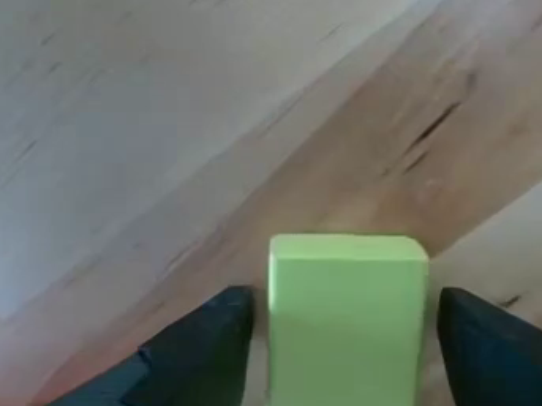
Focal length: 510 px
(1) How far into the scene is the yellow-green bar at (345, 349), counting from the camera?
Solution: The depth is 3.6in.
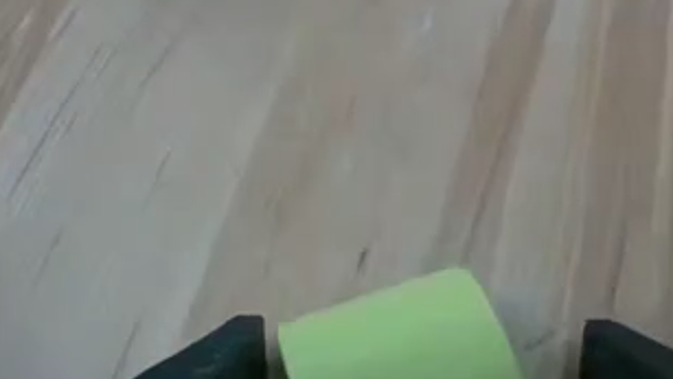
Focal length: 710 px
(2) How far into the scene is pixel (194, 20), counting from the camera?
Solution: The depth is 5.1in.
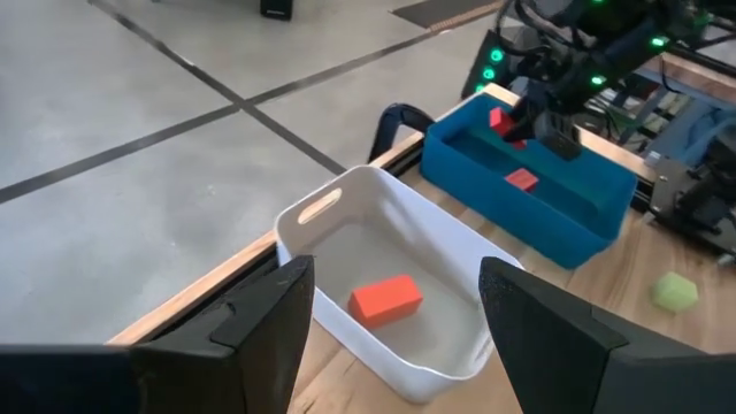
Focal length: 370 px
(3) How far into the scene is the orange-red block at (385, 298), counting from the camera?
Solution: The depth is 13.1in.
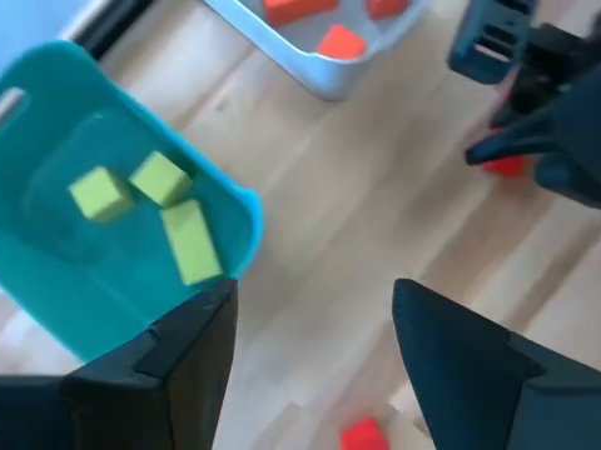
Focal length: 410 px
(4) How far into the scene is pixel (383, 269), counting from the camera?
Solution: The depth is 12.4in.
